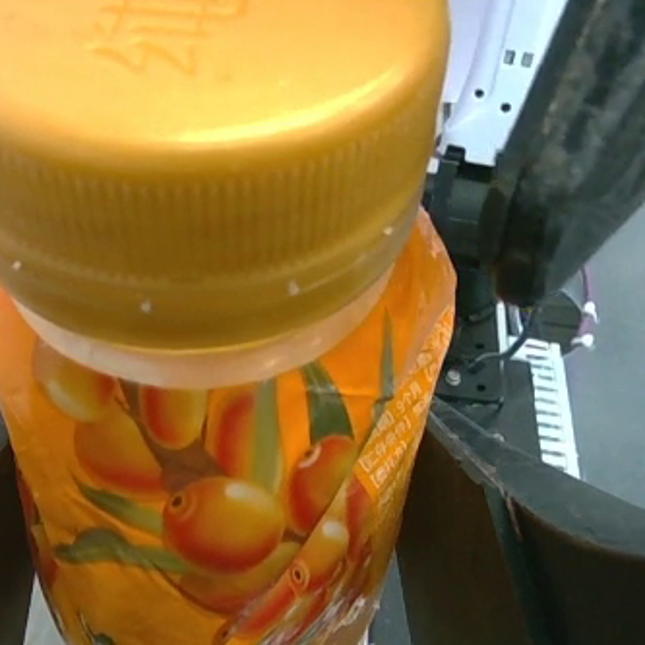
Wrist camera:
<question>Quick one: fingertip distance to the fruit-printed label located at 214,527? In centimetres, please. Format: JSON</question>
<answer>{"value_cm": 6.6}</answer>
<question>how far the bottle located at 183,59 from gripper fingers
In centimetres, please. Format: JSON</question>
<answer>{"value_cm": 10.2}</answer>
